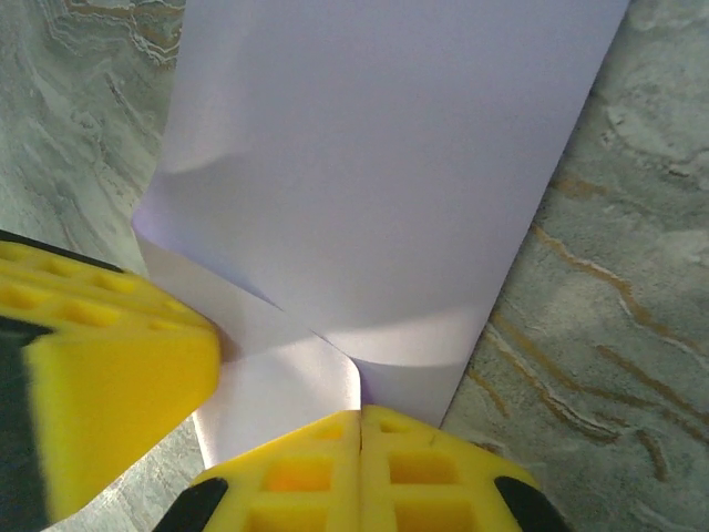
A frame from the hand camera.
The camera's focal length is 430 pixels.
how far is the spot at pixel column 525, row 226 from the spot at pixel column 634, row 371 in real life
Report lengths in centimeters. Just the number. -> 2.9
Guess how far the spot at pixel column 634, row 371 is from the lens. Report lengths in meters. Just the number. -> 0.070
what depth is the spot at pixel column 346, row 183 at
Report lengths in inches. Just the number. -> 3.7
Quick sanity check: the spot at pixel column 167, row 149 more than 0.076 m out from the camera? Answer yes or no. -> Yes
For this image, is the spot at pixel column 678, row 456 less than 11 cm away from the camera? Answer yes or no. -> Yes
